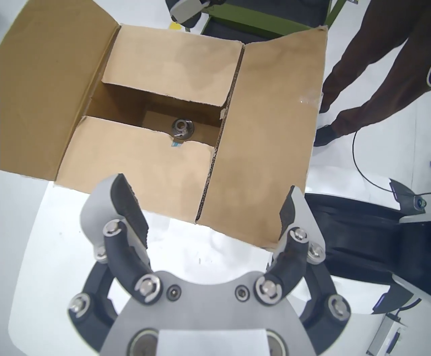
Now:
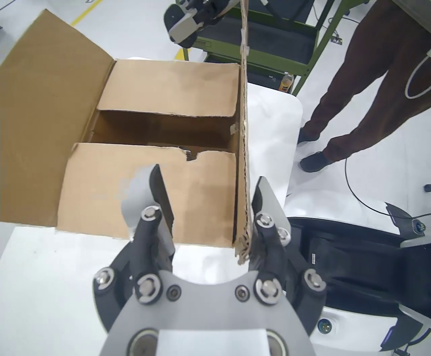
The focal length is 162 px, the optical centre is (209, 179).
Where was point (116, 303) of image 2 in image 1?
on the gripper
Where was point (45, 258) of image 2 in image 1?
[71, 238]
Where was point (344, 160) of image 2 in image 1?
[353, 134]
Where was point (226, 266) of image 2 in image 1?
[235, 240]
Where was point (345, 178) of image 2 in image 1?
[352, 153]
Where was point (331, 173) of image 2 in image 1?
[338, 146]
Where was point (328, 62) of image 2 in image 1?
[342, 24]
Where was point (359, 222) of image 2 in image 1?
[362, 197]
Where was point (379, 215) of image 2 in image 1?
[382, 191]
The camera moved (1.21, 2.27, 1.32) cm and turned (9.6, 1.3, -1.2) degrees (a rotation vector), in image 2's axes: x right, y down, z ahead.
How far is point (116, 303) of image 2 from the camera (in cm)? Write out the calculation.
Match in image 1: it moves with the camera, so can't triangulate
Depth by eye ≈ 6.2 cm
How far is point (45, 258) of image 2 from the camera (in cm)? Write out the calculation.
Match in image 1: (71, 238)
Lens distortion: too large to triangulate
Depth by eye ≈ 33.0 cm
